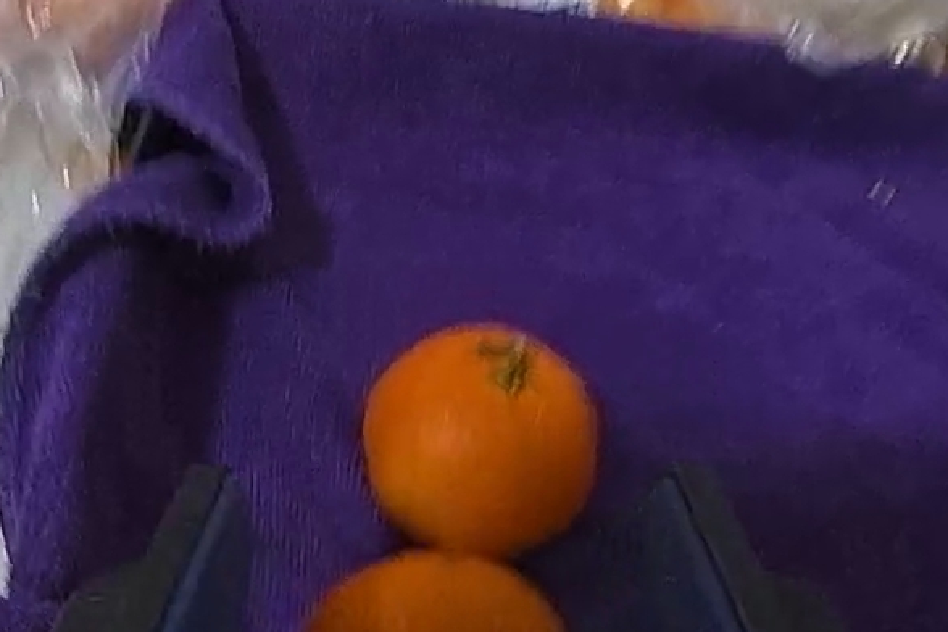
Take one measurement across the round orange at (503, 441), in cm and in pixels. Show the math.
Physical size ≈ 4.1 cm
Opposite edges: (363, 441), (597, 441)
Size in pixels = 597 - 363 = 234 px
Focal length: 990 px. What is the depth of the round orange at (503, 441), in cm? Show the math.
Depth = focal length × physical size / size in pixels = 990 × 4.1 / 234 = 17.3 cm
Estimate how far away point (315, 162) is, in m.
0.251
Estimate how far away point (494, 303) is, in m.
0.227
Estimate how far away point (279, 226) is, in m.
0.232
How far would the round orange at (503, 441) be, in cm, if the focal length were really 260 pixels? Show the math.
Depth = focal length × physical size / size in pixels = 260 × 4.1 / 234 = 4.6 cm
